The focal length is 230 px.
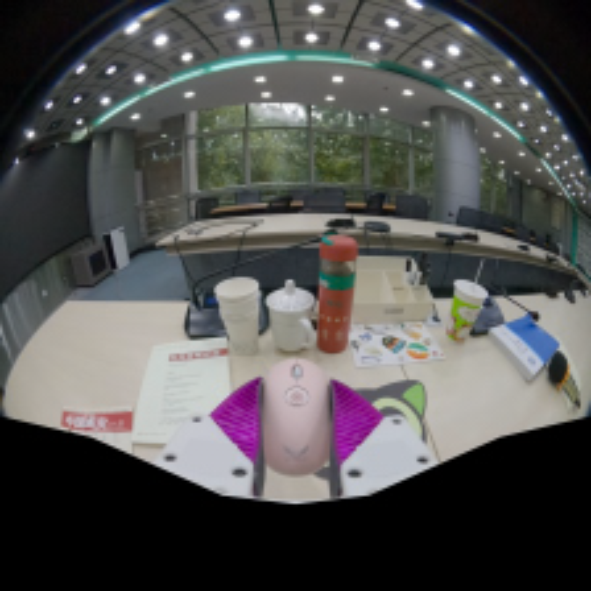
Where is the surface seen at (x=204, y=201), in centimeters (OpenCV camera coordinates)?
(-183.9, -187.1, 412.9)

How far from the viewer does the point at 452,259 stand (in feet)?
5.555

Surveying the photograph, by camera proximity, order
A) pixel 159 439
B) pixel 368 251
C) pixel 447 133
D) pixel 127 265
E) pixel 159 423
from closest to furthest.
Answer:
pixel 159 439 → pixel 159 423 → pixel 368 251 → pixel 447 133 → pixel 127 265

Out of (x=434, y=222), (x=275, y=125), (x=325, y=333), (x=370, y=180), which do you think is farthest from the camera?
(x=370, y=180)

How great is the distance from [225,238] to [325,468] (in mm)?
1510

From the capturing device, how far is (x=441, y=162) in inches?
117.60

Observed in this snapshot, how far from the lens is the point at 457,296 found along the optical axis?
41.0cm

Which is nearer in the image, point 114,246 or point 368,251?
point 368,251

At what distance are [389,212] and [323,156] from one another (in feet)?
7.200

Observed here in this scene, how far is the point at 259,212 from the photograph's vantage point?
3307 mm

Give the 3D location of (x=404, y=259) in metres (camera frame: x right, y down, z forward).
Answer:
(0.302, -0.097, 0.585)

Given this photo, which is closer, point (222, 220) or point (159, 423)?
point (159, 423)

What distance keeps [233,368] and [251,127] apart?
5.155 metres

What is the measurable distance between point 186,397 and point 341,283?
32.8 centimetres

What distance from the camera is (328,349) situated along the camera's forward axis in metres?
0.443

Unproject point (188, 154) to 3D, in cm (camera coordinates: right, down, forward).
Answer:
(-233.1, -305.3, 392.0)

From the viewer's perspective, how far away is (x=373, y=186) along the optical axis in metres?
4.783

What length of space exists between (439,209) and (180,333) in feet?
14.717

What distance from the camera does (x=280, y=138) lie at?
13.491 feet

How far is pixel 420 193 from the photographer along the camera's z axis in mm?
4876

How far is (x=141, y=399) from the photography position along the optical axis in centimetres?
30.5

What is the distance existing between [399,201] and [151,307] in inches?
127.35

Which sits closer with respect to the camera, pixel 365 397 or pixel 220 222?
pixel 365 397
